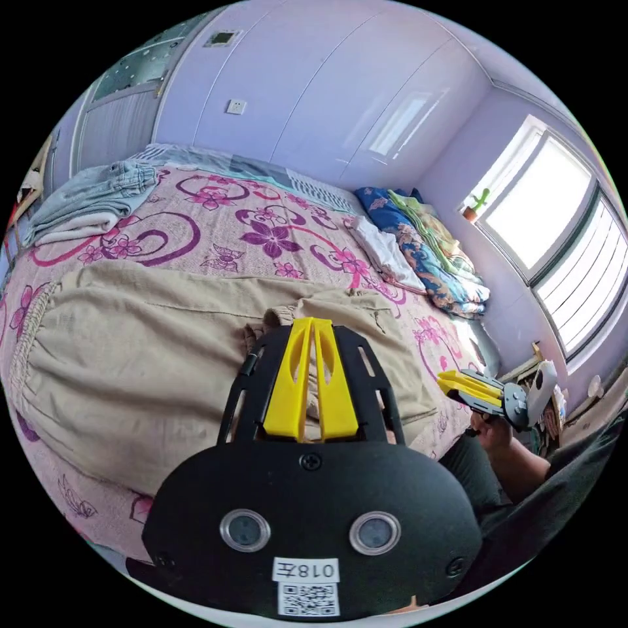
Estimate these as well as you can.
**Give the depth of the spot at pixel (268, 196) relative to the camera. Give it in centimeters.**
88.6cm, roughly.

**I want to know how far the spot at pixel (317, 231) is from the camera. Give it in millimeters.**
894mm.

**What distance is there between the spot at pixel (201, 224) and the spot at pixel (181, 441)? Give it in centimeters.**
Somewhere around 66.0cm.

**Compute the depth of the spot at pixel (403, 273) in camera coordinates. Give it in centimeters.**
The camera is 92.8cm from the spot at pixel (403, 273).

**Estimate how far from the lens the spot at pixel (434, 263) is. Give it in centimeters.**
The spot at pixel (434, 263) sits about 121.0cm away.

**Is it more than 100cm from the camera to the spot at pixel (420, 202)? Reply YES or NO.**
YES

